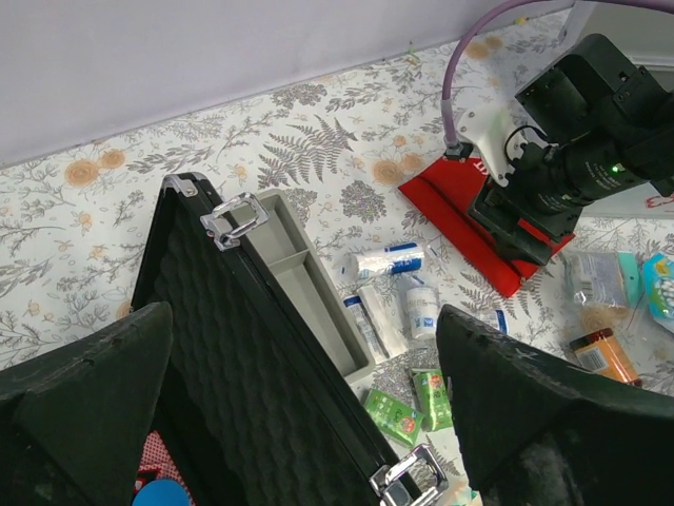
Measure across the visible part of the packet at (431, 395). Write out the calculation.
Actual span ≈ 5.9 cm
Endpoints: (425, 369), (439, 429)
Span in the image = √((439 − 425)² + (429 − 369)²) = 62 px
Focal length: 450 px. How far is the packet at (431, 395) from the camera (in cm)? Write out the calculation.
Depth = focal length × actual span / span in the image = 450 × 5.9 / 62 = 42.8 cm
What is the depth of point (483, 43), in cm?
72.4
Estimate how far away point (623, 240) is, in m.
0.590
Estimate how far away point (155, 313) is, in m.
0.133
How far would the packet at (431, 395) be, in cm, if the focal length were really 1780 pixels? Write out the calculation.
Depth = focal length × actual span / span in the image = 1780 × 5.9 / 62 = 169.4 cm
